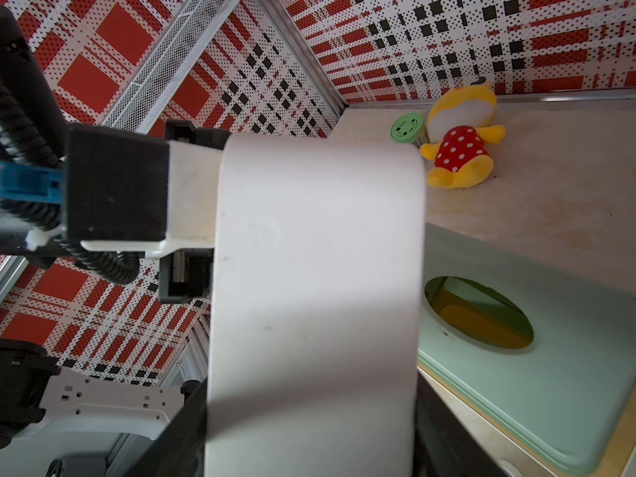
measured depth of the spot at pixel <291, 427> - 7.2cm
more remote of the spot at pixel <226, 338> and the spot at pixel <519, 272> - the spot at pixel <519, 272>
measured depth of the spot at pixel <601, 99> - 42.8cm
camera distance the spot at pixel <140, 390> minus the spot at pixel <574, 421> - 22.2cm
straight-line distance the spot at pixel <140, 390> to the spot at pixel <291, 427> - 44.2cm
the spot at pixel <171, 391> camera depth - 42.7cm
